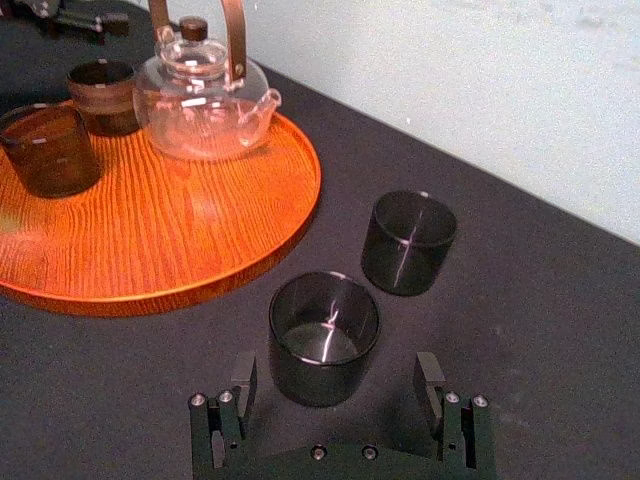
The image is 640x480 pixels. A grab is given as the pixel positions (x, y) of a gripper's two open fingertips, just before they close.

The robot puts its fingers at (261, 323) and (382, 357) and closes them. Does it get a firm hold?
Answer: Yes

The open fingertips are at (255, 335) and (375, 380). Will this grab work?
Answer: Yes

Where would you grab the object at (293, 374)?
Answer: [[253, 327], [391, 350]]

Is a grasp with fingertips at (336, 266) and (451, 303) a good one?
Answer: No

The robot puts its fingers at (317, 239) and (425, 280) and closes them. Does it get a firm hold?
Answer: No

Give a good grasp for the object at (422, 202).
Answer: [[356, 226], [460, 259]]

